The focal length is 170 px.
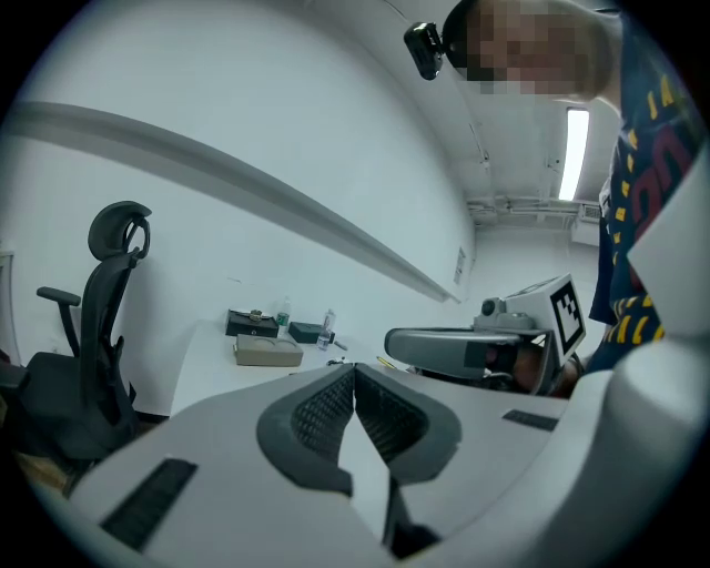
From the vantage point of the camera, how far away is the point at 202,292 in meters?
0.624

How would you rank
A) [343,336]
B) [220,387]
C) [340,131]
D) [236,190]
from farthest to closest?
[343,336], [340,131], [236,190], [220,387]

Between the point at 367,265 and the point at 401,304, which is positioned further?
the point at 401,304

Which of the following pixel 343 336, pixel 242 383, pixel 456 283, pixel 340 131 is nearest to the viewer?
pixel 242 383

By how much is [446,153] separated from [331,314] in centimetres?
222.9

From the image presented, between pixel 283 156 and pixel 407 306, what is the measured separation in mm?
1606

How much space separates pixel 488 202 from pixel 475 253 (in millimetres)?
966

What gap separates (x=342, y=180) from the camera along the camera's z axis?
0.834 m

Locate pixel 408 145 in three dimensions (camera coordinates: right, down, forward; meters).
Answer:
(0.467, -1.153, 1.139)

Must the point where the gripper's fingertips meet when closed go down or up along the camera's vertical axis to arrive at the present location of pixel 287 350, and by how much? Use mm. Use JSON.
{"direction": "down", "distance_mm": 200}

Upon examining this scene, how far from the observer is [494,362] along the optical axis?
103mm

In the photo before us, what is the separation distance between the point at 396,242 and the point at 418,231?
339 millimetres

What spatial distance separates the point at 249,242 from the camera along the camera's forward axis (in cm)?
73.1

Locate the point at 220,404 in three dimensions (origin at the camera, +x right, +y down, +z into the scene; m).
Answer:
(-0.057, 0.053, 0.051)

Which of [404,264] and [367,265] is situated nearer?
[367,265]

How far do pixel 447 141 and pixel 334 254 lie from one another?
187.7 centimetres

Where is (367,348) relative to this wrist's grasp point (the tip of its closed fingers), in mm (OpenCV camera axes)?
(89, 392, 961)

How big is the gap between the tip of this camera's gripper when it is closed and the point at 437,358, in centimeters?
5.5

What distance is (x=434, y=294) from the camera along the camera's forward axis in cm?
205.1

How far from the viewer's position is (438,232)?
161.9 centimetres

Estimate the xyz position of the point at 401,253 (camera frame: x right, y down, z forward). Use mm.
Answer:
(367, -223, 1247)

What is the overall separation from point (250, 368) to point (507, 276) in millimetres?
3305

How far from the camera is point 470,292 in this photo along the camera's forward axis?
252.9 centimetres

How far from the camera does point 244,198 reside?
672 mm

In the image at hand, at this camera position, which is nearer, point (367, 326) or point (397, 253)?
point (397, 253)

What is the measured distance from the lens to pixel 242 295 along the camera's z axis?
74.8 cm

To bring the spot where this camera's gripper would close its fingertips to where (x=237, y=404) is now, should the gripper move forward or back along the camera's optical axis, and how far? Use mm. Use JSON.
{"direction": "back", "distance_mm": 56}
